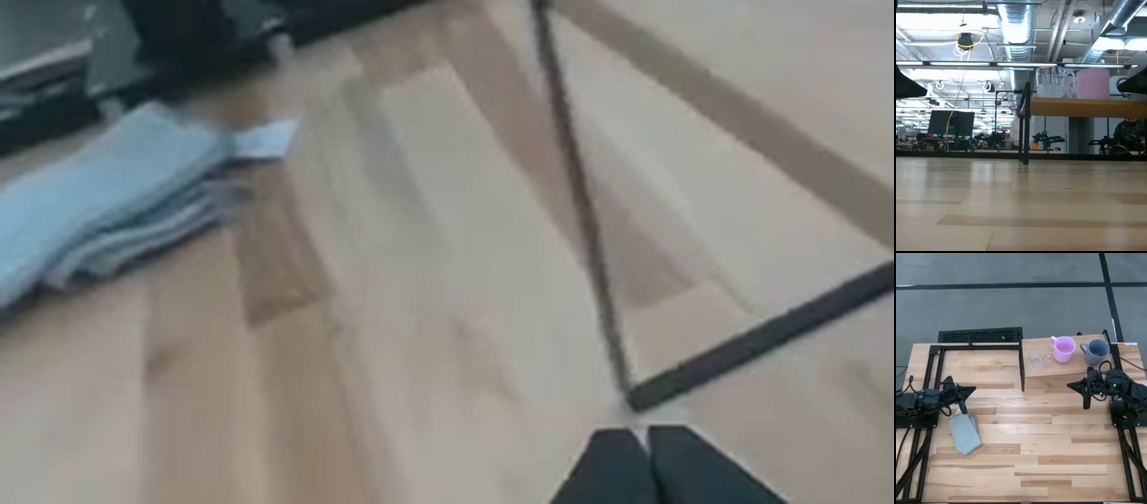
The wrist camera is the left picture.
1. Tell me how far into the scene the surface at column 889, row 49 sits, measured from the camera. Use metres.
approximately 0.178 metres
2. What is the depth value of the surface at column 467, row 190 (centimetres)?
approximately 49.2 centimetres
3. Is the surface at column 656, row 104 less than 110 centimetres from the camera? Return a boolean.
true
